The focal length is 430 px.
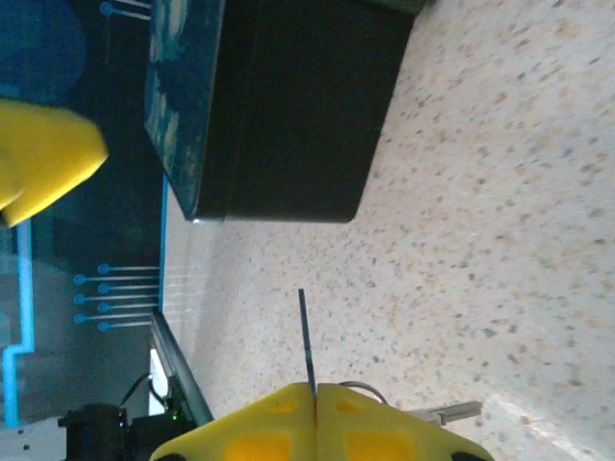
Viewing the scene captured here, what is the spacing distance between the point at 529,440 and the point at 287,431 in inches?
4.25

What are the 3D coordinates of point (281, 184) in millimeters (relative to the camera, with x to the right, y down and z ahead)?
(-12, -21, 198)

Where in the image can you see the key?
(306, 342)

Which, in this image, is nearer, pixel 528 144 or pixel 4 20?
pixel 528 144

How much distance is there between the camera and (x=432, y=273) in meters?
0.178

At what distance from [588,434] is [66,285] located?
0.802m

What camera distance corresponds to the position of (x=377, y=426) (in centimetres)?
7.0

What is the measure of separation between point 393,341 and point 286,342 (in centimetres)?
11.7

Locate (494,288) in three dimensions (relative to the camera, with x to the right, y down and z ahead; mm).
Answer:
(66, 21, 151)

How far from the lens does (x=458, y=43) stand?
6.65 inches

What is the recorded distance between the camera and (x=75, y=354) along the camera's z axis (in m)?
0.774

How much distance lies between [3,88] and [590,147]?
0.780 meters

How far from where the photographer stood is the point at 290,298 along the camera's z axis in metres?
0.294

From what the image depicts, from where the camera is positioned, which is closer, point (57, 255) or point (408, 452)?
point (408, 452)

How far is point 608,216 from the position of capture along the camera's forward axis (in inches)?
4.67

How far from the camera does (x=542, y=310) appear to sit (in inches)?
5.30

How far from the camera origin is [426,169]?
0.183 meters

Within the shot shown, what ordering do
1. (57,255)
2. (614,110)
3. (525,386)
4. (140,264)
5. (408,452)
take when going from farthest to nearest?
(140,264), (57,255), (525,386), (614,110), (408,452)
